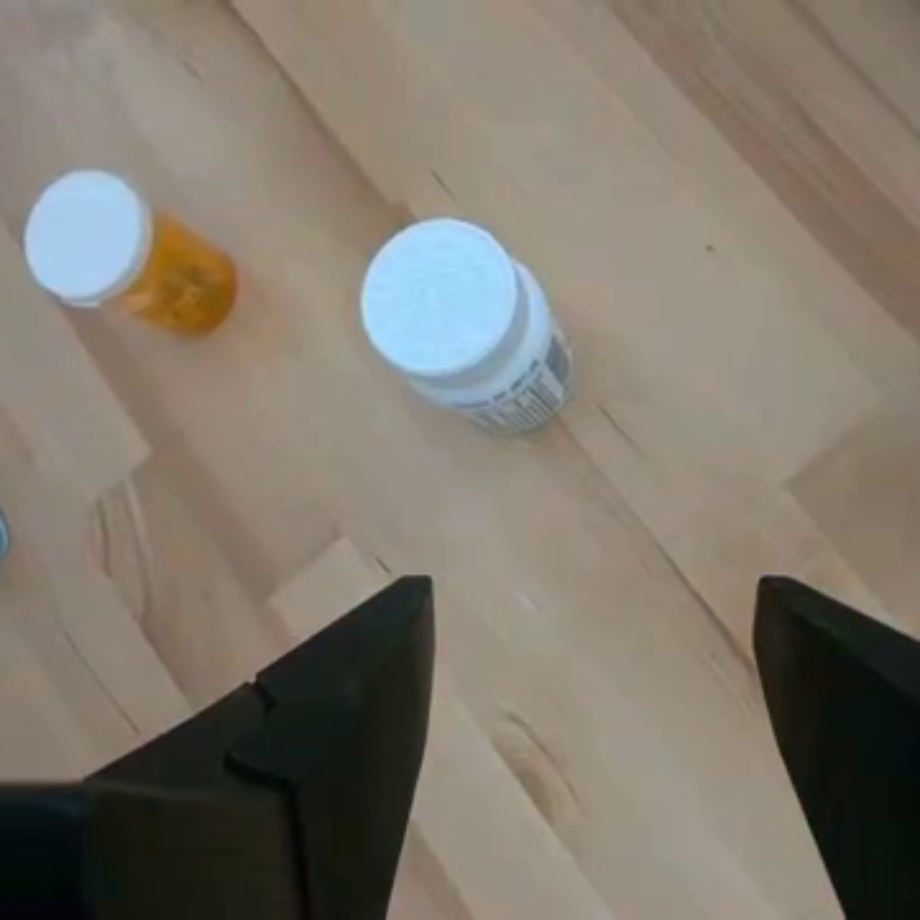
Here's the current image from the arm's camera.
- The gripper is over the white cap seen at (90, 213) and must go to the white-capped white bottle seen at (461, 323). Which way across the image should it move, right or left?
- Right
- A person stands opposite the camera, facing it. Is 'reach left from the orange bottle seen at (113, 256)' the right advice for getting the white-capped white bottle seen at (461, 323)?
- Yes
